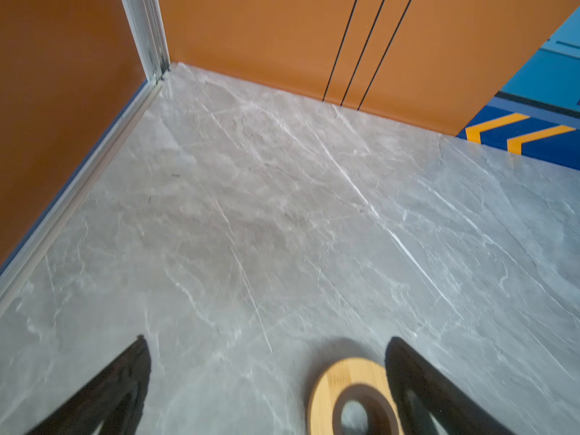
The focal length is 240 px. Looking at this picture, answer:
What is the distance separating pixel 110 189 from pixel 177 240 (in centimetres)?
11.9

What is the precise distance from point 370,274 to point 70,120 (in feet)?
1.399

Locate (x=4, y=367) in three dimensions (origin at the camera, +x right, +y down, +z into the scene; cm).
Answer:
(-26.6, 13.1, 20.6)

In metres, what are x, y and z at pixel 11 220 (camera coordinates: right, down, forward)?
(-0.301, 0.003, 0.236)

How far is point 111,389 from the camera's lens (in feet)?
0.222

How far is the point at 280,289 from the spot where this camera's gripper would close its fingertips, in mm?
199

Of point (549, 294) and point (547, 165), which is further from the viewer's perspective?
point (547, 165)

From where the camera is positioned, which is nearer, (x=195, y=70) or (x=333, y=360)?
(x=333, y=360)

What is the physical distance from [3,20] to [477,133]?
70.8cm

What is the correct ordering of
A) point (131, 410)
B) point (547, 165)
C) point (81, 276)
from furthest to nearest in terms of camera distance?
point (547, 165) > point (81, 276) > point (131, 410)

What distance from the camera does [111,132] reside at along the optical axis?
0.347 metres

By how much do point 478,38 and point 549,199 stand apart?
27.9 cm

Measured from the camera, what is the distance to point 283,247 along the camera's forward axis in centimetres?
31.6

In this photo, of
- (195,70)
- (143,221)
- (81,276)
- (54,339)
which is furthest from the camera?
(195,70)

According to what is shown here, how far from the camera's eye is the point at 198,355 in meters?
0.243

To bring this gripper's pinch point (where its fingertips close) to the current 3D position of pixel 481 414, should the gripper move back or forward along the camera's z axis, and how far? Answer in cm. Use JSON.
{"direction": "back", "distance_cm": 3.1}

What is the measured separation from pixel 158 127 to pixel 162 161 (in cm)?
6.6

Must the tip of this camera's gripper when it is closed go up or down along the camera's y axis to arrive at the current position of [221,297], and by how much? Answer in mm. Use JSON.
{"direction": "down", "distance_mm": 36}

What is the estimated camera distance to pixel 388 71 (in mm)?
439

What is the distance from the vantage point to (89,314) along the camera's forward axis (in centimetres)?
23.8

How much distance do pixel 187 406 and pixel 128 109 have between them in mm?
403

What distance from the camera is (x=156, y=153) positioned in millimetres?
345

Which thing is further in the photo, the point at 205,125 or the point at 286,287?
the point at 205,125

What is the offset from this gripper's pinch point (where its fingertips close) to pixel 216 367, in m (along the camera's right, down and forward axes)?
(-0.066, 0.092, 0.148)

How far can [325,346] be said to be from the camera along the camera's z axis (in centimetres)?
27.3

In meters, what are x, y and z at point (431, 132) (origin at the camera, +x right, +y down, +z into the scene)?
(0.264, -0.152, 0.484)

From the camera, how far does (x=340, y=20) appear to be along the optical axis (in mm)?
387
